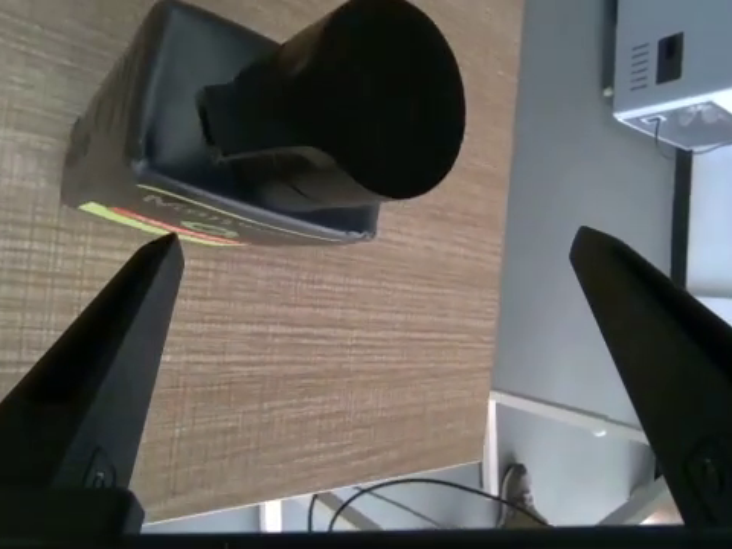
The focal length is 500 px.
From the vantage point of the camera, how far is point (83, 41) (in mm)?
154

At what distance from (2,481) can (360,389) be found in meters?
0.183

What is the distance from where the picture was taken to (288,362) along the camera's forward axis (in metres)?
0.209

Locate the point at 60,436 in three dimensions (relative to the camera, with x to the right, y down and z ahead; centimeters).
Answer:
(-4.2, 2.2, 6.5)

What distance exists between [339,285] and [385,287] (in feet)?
0.090

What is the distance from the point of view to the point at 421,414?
0.858 feet

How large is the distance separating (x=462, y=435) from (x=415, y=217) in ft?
0.418

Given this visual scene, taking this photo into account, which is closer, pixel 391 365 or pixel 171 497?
pixel 171 497

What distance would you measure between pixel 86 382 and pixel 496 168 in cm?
26.0

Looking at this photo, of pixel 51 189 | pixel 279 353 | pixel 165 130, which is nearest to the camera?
pixel 165 130

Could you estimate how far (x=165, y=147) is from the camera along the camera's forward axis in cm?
7.4

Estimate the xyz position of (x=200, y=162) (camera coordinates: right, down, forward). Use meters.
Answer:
(-0.027, -0.018, 0.078)

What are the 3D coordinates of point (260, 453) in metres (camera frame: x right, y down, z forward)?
(-0.044, 0.074, 0.203)

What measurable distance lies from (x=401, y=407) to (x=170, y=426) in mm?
117

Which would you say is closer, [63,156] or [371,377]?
[63,156]

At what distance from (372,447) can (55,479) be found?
0.194 meters

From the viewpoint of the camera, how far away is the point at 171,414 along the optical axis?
0.586 ft

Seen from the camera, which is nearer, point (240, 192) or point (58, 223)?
point (240, 192)

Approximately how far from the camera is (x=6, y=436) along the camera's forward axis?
6.4cm

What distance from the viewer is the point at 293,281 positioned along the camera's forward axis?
20.8 cm

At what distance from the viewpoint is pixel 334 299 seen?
22.2cm

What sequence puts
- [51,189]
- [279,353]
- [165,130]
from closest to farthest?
[165,130], [51,189], [279,353]

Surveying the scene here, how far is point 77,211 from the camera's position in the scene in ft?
0.507
